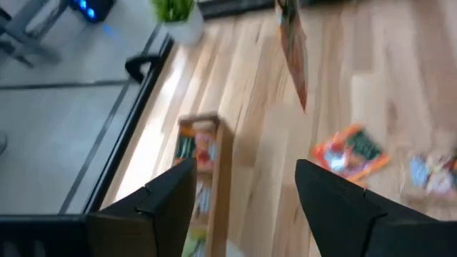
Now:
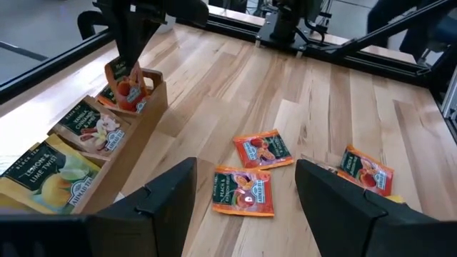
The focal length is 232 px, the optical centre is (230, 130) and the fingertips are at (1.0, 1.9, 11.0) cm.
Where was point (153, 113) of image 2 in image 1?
[225, 149]
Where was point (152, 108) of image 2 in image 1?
[222, 147]
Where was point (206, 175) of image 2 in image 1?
[297, 204]
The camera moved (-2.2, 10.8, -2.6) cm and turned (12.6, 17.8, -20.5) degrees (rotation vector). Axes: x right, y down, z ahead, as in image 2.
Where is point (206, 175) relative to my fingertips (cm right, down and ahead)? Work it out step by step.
Same point in image 1: (297, 204)
Lens distortion: small
Without the rotation = (297, 204) rotated by (-12.6, -17.8, 20.5) degrees = (185, 270)
Disparity in y = 270 − 175 = 95 px
Pixels from centre = 270 − 130 = 140 px
Depth = (focal length × move down − pixels from centre × move ahead) / disparity = (232 × 10.8 − 140 × (-2.6)) / 95 = (2505.6 − (-364)) / 95 = 2869.6 / 95 = 30.2 cm
Right of the camera = (x − centre x) × depth / focal length = (206 − 230) × 30.2 / 232 = -3.1 cm
Down from the camera = (y − centre y) × depth / focal length = (175 − 130) × 30.2 / 232 = 5.9 cm
From the fingertips = (right, down, depth) − fingertips = (-3.1, 5.9, 30.2) − (1.0, 1.9, 11.0) = (-4.1, 4.0, 19.2) cm
Would the fingertips close on that exact spot? no
